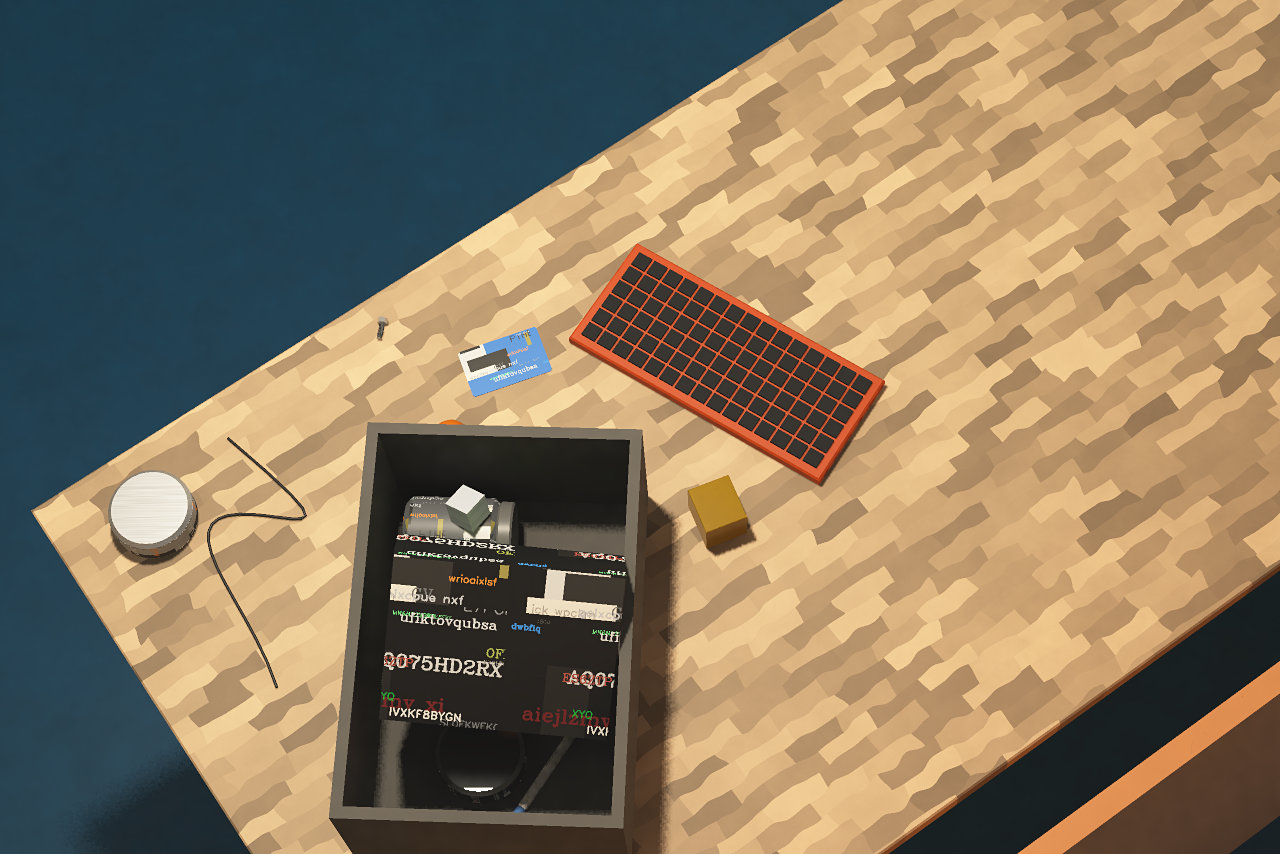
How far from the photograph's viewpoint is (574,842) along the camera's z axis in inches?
82.39

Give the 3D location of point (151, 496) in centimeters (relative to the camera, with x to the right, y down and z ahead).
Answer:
(-48.8, 6.9, 232.1)

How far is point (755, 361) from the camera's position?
7.803 ft

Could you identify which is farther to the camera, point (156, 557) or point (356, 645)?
point (156, 557)

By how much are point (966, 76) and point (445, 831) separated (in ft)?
3.320

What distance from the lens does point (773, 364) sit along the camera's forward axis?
2.376m

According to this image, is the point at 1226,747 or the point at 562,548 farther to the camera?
the point at 562,548

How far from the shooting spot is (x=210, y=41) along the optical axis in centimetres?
355.9

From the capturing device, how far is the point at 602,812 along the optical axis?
2211mm

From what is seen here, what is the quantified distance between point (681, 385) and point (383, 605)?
38.0cm

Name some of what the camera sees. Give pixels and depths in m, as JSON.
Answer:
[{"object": "block", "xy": [717, 511], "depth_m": 2.282}, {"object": "pen", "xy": [544, 774], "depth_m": 2.218}]

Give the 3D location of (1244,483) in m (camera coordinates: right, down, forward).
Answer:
(0.604, 0.056, 2.322)

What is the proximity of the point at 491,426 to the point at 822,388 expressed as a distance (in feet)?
1.211

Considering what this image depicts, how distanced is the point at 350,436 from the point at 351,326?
125 millimetres

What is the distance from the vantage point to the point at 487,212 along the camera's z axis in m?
3.424

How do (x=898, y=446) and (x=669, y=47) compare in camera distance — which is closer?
(x=898, y=446)

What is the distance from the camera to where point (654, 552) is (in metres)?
2.315

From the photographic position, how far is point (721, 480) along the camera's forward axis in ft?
7.528
